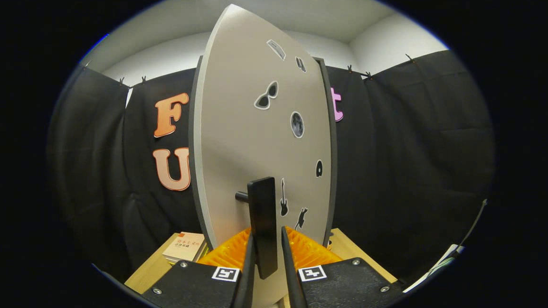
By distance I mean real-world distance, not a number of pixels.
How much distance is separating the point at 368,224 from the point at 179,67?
1.85m

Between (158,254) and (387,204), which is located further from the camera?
(387,204)

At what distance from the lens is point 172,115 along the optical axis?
72.4cm

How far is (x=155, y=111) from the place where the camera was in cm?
71.3

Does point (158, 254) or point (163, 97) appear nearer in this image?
point (158, 254)

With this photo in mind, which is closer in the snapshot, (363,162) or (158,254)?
(158,254)

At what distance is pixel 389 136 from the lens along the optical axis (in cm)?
75.8

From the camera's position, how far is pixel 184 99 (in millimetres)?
729

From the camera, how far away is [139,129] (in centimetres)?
70.1

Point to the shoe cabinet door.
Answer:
[244, 128]

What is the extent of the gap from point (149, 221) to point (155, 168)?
448 millimetres

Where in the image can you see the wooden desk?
[150,270]

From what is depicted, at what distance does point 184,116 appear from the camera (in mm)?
730

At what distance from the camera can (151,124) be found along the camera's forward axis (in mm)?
713

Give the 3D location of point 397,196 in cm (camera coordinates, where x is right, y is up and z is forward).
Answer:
(75.5, -27.9, 69.2)

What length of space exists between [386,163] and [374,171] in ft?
0.37

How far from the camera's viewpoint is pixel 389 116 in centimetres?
73.8

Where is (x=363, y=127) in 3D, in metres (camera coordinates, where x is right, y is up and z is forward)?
(0.577, 0.201, 0.877)

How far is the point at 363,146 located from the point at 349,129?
157mm
